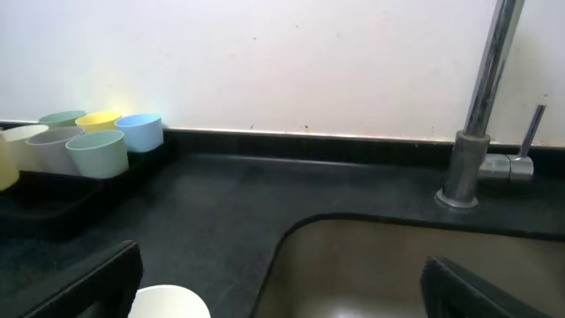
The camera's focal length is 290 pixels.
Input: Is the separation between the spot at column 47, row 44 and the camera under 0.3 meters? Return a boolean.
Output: false
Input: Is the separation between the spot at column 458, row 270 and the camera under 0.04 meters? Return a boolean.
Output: false
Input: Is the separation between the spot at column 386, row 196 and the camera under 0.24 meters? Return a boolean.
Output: false
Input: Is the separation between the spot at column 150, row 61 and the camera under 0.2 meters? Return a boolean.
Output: false
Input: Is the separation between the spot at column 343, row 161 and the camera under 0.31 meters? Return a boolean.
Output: false
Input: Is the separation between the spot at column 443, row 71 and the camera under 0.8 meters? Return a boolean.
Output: true
